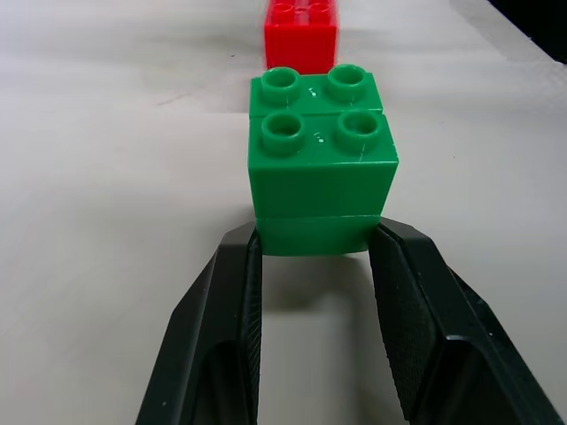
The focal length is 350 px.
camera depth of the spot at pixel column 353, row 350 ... 8.8cm
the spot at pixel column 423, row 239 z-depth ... 7.9cm
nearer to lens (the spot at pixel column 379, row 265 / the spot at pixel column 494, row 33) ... the spot at pixel column 379, row 265
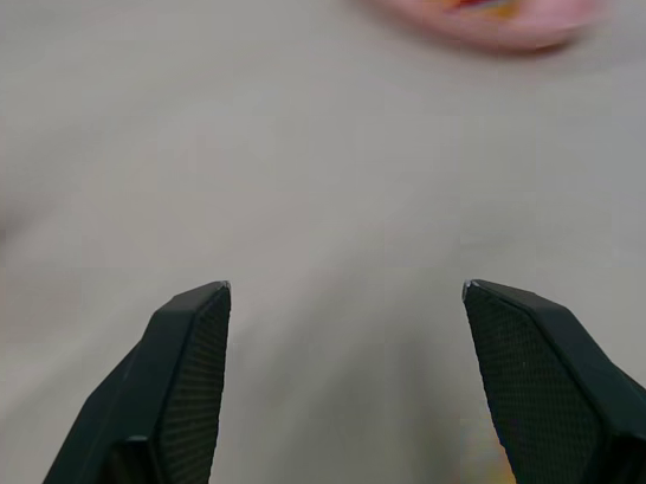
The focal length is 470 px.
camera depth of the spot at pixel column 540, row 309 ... 7.8cm
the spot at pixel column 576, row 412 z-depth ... 6.4cm
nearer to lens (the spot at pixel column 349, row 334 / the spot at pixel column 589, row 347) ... the spot at pixel column 589, row 347
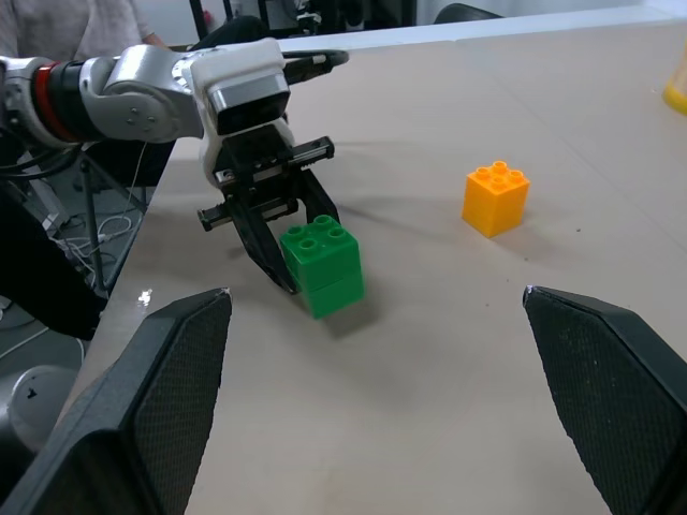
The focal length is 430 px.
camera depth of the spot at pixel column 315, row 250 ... 22.0cm
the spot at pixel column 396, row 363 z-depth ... 22.0cm
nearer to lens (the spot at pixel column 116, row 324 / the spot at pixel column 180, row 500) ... the spot at pixel column 180, row 500
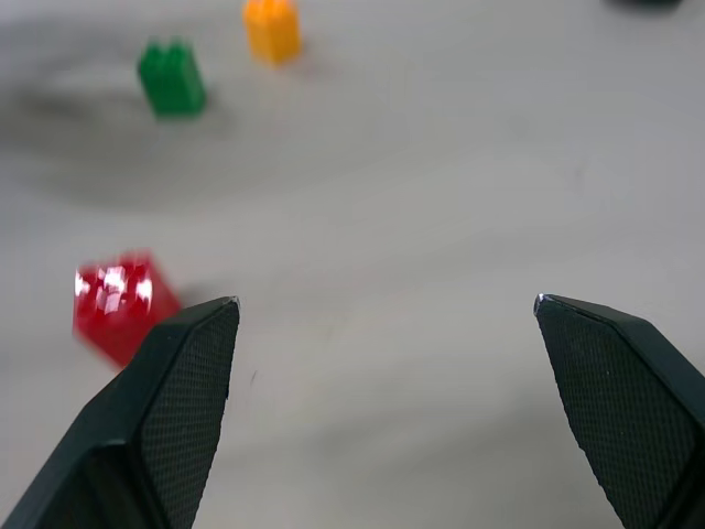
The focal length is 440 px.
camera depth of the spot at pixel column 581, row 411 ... 8.3cm
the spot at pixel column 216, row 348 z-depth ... 8.5cm
